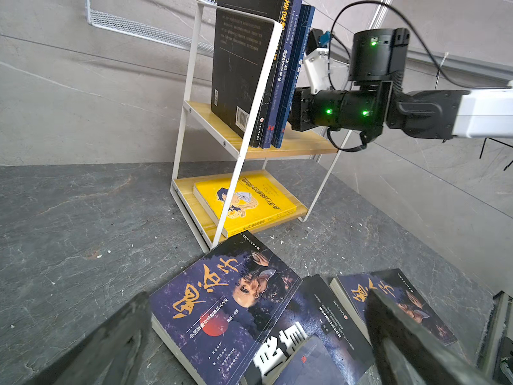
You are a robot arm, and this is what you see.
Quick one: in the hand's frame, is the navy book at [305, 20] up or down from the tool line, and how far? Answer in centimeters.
Up 13.8 centimeters.

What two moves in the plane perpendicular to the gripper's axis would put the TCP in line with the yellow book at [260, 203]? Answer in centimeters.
Right 0.4 centimeters; down 17.4 centimeters.

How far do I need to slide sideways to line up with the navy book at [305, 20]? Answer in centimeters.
Right 5.9 centimeters.

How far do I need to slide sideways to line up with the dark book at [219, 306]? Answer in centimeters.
Left 5.6 centimeters.

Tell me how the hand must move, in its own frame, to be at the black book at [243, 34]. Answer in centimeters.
Left 2.1 centimeters; up 12.6 centimeters; forward 28.1 centimeters.

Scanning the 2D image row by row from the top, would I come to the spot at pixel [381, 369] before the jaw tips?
No.

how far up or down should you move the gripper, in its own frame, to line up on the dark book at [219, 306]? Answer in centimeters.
Down 19.8 centimeters.

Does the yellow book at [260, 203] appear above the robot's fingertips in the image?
Yes.

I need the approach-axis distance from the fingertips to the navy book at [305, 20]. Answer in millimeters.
270 millimeters.

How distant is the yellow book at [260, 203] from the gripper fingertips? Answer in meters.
0.402 meters.

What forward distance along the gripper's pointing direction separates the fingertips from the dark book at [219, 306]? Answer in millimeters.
139 millimeters.

